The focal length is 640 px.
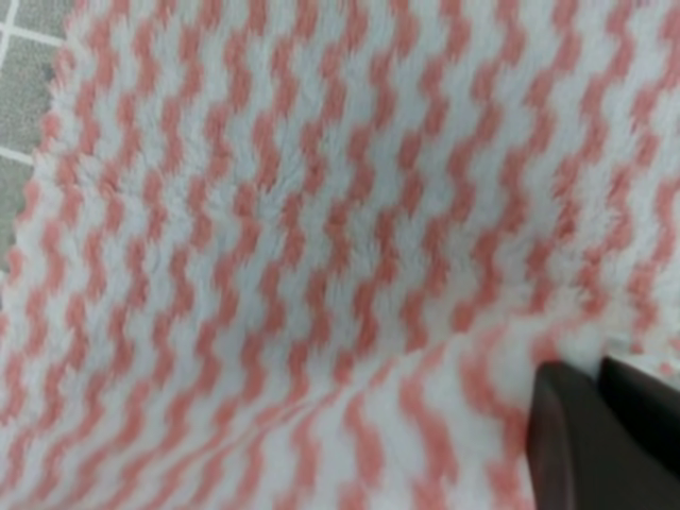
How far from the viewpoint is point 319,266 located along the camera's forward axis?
16.2 centimetres

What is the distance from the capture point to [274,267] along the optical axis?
163mm

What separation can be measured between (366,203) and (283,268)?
0.026m

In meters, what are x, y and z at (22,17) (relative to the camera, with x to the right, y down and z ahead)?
(-0.096, -0.081, 0.204)

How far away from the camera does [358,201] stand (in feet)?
0.528

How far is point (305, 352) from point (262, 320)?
0.014 metres

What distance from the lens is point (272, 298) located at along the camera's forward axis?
164mm

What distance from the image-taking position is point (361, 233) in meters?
0.161

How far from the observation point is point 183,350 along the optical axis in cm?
16.9

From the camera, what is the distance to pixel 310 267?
16.3cm

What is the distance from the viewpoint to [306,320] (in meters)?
0.164

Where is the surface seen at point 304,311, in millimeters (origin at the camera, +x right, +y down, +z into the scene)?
(-6, 10, 164)

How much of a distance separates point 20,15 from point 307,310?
0.443 feet
